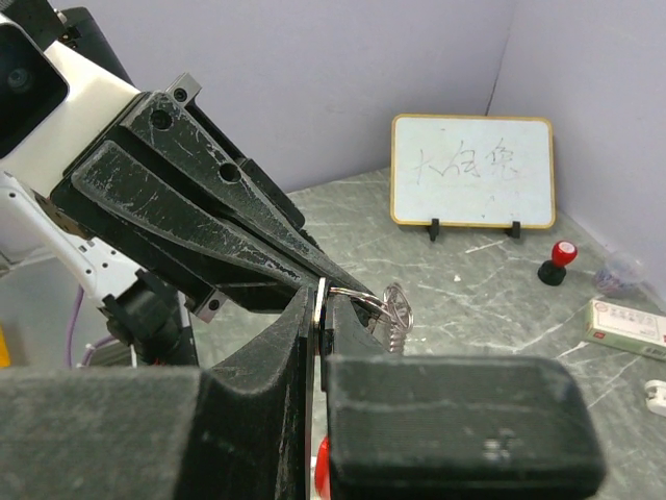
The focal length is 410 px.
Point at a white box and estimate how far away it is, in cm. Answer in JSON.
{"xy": [624, 324], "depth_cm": 58.8}
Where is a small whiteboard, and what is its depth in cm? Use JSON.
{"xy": [474, 169], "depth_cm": 75.8}
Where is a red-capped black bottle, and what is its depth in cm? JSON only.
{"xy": [557, 261], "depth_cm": 65.1}
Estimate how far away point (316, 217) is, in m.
0.80
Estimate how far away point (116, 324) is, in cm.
49.5
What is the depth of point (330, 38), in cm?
68.3
